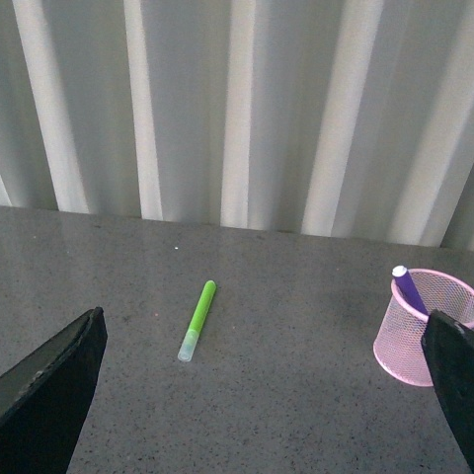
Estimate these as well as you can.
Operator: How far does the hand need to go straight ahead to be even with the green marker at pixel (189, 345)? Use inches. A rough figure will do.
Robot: Approx. 10 inches.
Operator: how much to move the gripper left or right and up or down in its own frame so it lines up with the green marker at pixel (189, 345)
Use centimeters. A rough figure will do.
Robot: Move the gripper 5 centimeters left and 26 centimeters down.
